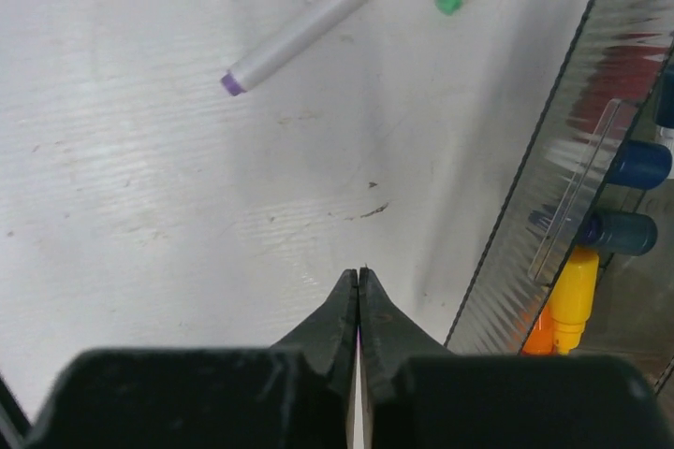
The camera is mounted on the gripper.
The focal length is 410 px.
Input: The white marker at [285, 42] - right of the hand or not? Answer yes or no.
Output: No.
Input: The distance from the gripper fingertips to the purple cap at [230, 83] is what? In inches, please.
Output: My estimate: 4.7 in.
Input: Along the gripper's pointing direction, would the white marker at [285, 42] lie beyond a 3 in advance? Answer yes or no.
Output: Yes.
